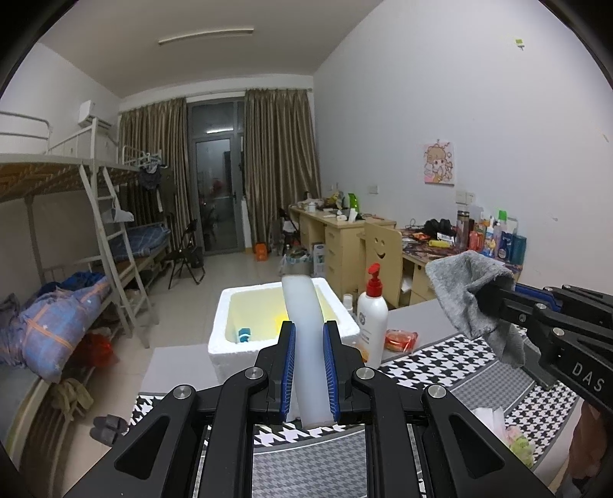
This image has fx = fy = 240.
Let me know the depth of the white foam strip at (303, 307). ~141mm
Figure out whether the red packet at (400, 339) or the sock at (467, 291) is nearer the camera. the sock
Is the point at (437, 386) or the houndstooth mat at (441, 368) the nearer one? the point at (437, 386)
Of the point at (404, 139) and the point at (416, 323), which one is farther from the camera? the point at (404, 139)
